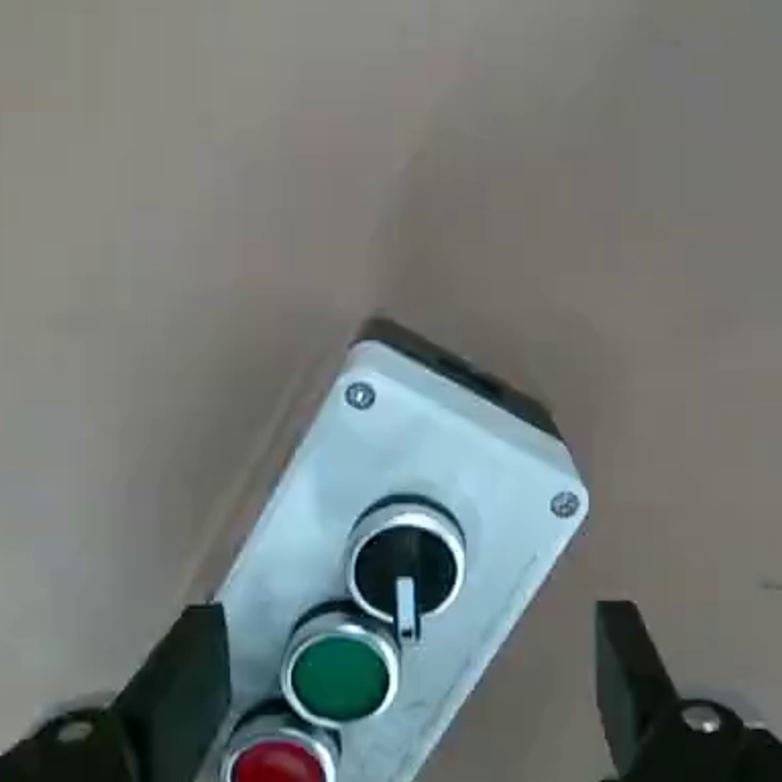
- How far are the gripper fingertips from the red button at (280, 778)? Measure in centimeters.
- 7.7 cm.
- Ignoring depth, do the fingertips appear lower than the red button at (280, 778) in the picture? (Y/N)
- N.
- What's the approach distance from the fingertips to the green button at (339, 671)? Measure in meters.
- 0.031 m.
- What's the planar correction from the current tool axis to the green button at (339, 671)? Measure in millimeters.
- 21 mm to the left, then 28 mm down.
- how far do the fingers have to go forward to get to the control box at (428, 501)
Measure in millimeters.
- 38 mm.
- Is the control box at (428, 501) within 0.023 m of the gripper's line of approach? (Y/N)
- Y.
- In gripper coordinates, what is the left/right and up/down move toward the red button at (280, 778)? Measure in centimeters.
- 3.7 cm to the left, then 5.8 cm down.
